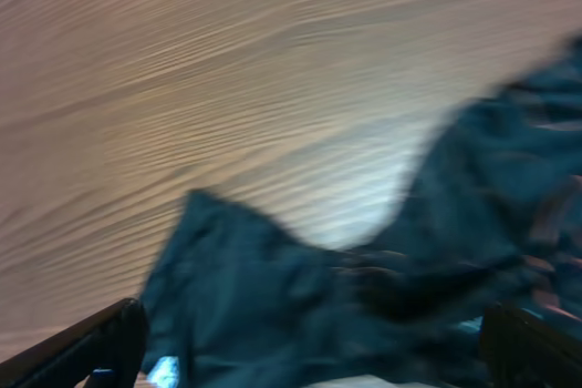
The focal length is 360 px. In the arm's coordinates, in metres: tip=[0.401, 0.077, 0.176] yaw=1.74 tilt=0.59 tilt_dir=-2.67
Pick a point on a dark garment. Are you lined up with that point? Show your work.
Dark garment: at (531, 225)
Going straight down, the gripper lands at: (362, 265)
Gap right in the image: about 0.118 m
Gap up in the image: about 0.030 m
Image right, in the arm's axes = (cos(yaw), sin(yaw)) = (cos(1.74), sin(1.74)) = (-0.168, 0.986)
Image up, in the arm's axes = (-sin(yaw), cos(yaw)) = (-0.986, -0.168)
Move = gap right * image right + gap up * image up = 0.118 * (-0.168, 0.986) + 0.030 * (-0.986, -0.168) = (-0.049, 0.111) m
New position = tip + move = (0.401, 0.077) + (-0.049, 0.111) = (0.352, 0.188) m
Length of the move = sqrt((-0.049)^2 + 0.111^2) = 0.121 m
Lined up (within 0.02 m)? 0.121 >= 0.02, so no
